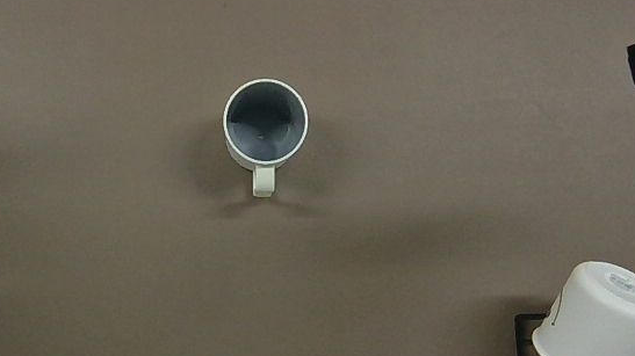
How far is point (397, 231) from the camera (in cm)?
85.0
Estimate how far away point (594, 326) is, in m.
0.69
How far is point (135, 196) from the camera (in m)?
0.85
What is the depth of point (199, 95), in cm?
86.5
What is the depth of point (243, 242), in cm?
84.9
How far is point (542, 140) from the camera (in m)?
0.85
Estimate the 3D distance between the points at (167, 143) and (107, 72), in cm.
10.3
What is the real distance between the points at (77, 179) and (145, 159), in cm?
7.6
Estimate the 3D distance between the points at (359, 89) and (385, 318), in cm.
24.8
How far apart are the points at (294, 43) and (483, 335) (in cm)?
37.3
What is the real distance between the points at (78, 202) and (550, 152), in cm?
51.0
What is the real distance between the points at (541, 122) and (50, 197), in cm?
53.7
